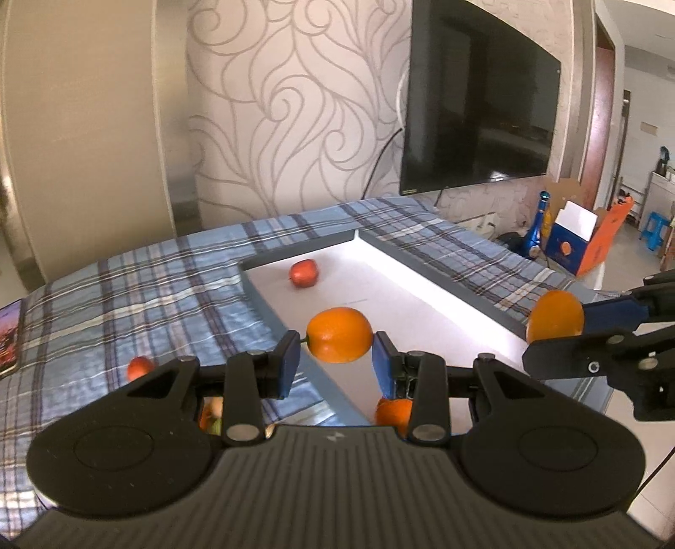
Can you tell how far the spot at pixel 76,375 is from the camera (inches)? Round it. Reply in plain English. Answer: In this image, the depth of the spot at pixel 76,375 is roughly 9 inches.
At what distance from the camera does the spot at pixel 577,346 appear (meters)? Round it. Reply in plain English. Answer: The spot at pixel 577,346 is at a depth of 0.10 meters.
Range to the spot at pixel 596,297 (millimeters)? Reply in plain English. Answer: The estimated depth of the spot at pixel 596,297 from the camera is 343 millimeters.
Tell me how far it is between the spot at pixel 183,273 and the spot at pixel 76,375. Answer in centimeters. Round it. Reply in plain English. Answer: Taking depth into account, the spot at pixel 183,273 and the spot at pixel 76,375 are 20 centimeters apart.
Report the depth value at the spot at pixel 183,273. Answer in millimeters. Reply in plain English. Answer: The z-distance from the camera to the spot at pixel 183,273 is 388 millimeters.
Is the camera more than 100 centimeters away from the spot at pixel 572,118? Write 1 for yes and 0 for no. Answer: 1
